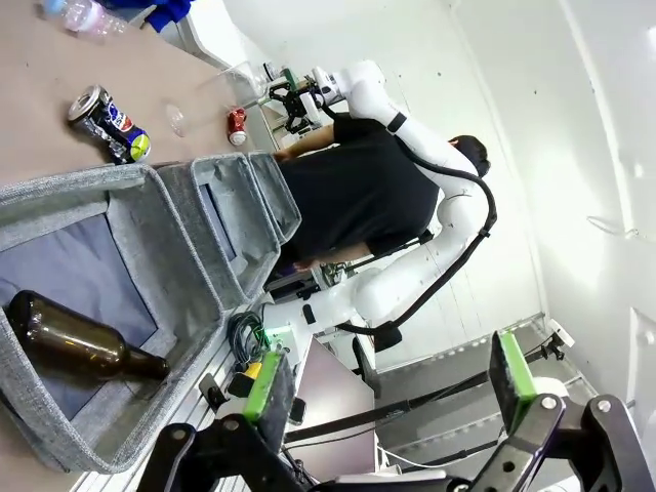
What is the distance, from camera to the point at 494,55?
8.482ft

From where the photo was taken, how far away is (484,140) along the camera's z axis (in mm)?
3195

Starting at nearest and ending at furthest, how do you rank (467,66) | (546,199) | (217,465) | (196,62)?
(217,465)
(196,62)
(546,199)
(467,66)

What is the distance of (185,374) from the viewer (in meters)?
0.34

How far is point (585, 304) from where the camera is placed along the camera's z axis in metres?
2.54

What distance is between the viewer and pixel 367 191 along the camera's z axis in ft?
3.75

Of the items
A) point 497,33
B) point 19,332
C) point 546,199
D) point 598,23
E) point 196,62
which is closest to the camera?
point 19,332

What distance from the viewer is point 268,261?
0.71 m

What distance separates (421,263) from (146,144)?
0.74m

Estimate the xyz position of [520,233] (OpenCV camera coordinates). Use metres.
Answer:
(1.904, -0.185, 3.356)

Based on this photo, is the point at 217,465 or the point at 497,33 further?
the point at 497,33

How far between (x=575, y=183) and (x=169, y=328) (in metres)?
2.69

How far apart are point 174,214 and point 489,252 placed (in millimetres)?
3516

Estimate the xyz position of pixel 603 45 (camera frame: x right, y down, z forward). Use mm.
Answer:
(1436, -1078, 1329)

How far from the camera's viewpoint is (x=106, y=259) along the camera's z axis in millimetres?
385

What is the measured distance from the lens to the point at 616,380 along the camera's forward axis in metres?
2.24

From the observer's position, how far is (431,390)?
11.586 ft

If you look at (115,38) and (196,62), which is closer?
(115,38)

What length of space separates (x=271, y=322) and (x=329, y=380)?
346 mm

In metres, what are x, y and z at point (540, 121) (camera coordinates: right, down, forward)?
(1.601, -0.984, 2.367)

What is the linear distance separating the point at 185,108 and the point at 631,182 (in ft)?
7.24

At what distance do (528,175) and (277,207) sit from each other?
105.58 inches

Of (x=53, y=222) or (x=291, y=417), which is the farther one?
(x=291, y=417)
